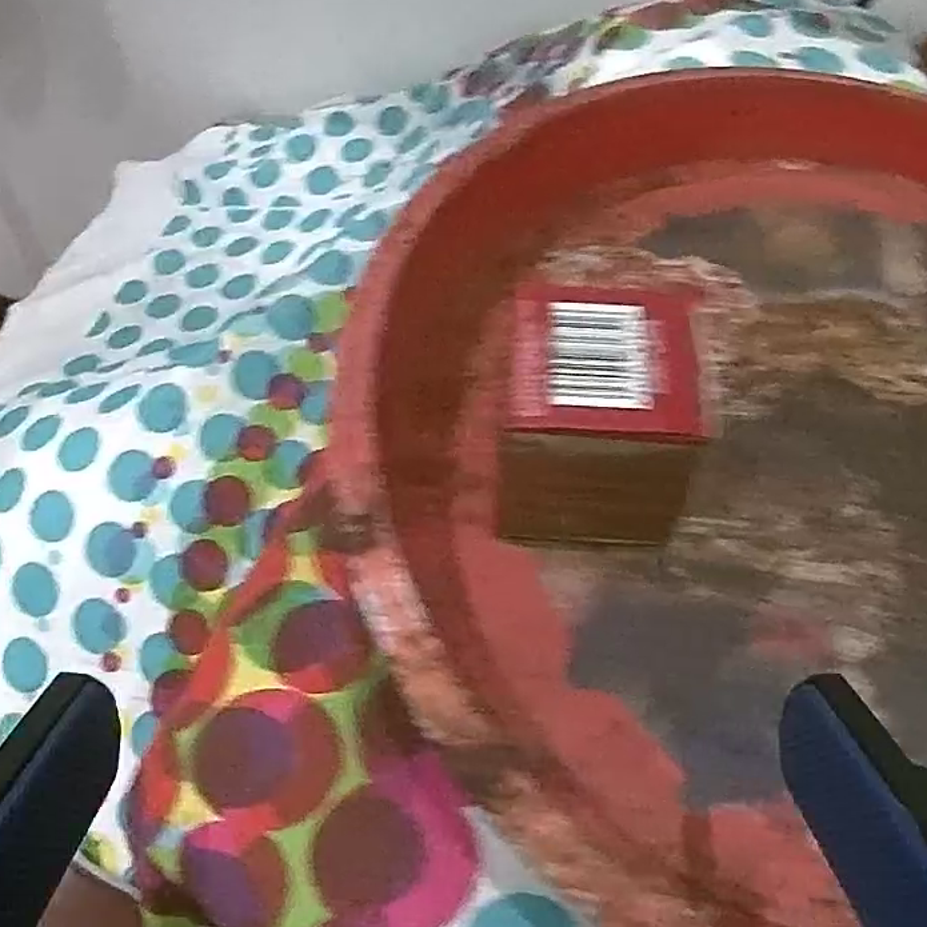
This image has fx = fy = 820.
Query: Estimate depth: the red round tray.
Result: Estimated at 25.7 cm.
Query: Ignore everything else; how wide is the barcode?
Result: It's about 2.3 cm across.
Query: What's the distance from my viewpoint to the barcode?
Result: The depth is 18.0 cm.
